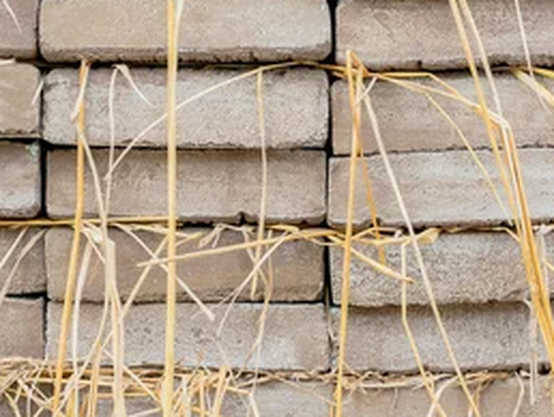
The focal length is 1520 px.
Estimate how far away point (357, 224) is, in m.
1.077
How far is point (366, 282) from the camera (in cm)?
107.4
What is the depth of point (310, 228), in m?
1.089
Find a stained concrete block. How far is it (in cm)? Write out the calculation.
Position in the image: (196, 29)
Endpoints: (41, 29), (329, 29)
Apparent span = 329 - 41 = 288 px
True span ≈ 20.0 cm
Distance = focal length × true span / apparent span = 1520 × 20.0 / 288 = 105.6 cm
